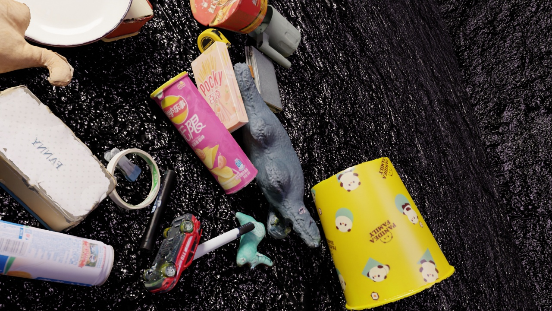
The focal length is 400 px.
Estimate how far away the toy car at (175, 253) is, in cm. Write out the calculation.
Edge pixels: (192, 214), (153, 293)
Actual span across the line of sight ~ 12.4 cm
Apparent span = sqrt((192 - 153)**2 + (293 - 214)**2) = 88 px
Depth = focal length * actual span / apparent span = 400 * 12.4 / 88 = 56.4 cm
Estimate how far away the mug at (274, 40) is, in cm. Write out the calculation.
Edge pixels: (248, 34), (290, 65)
Actual span across the line of sight ~ 12.4 cm
Apparent span = sqrt((290 - 248)**2 + (65 - 34)**2) = 52 px
Depth = focal length * actual span / apparent span = 400 * 12.4 / 52 = 95.4 cm
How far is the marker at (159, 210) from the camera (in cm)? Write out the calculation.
Edge pixels: (171, 169), (144, 252)
Actual span across the line of sight ~ 12.9 cm
Apparent span = sqrt((171 - 144)**2 + (252 - 169)**2) = 87 px
Depth = focal length * actual span / apparent span = 400 * 12.9 / 87 = 59.3 cm
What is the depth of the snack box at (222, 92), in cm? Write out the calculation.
Edge pixels: (206, 49), (231, 132)
Actual span across the line of sight ~ 15.9 cm
Apparent span = sqrt((231 - 206)**2 + (132 - 49)**2) = 87 px
Depth = focal length * actual span / apparent span = 400 * 15.9 / 87 = 73.1 cm
